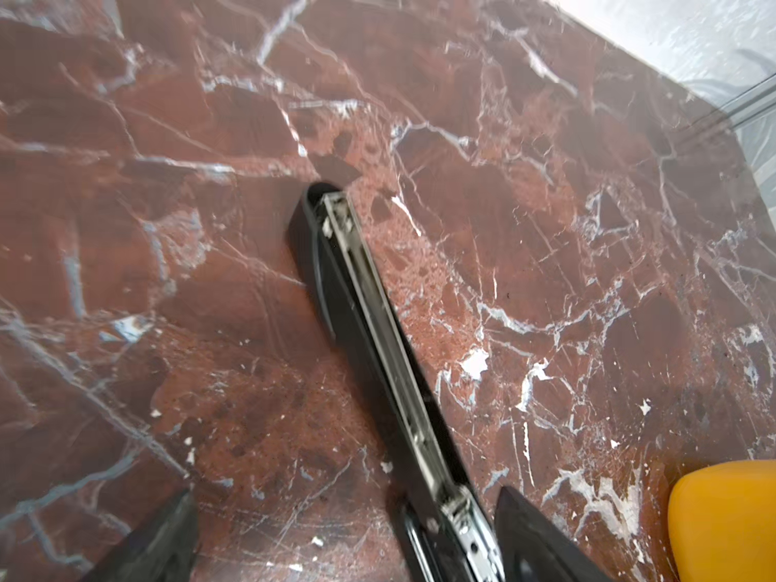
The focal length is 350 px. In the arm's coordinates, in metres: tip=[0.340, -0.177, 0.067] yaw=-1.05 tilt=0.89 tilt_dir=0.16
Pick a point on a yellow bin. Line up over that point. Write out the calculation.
Yellow bin: pixel (755, 516)
Spot straight below the gripper: (285, 488)
Gap right in the picture ~ 0.247 m
Gap up in the picture ~ -0.020 m
Picture right, in the arm's axes = (cos(yaw), sin(yaw)) = (cos(-1.05), sin(-1.05)) = (0.498, -0.867)
Picture up, in the arm's axes = (-sin(yaw), cos(yaw)) = (0.867, 0.498)
Move = gap right * picture right + gap up * picture up = 0.247 * (0.498, -0.867) + (-0.020) * (0.867, 0.498) = (0.106, -0.224) m
Goal = tip + move = (0.340, -0.177) + (0.106, -0.224) = (0.446, -0.401) m
Distance to move = sqrt(0.106**2 + (-0.224)**2) = 0.248 m
Lined up before the move (within 0.02 m)? 0.248 >= 0.02, so no
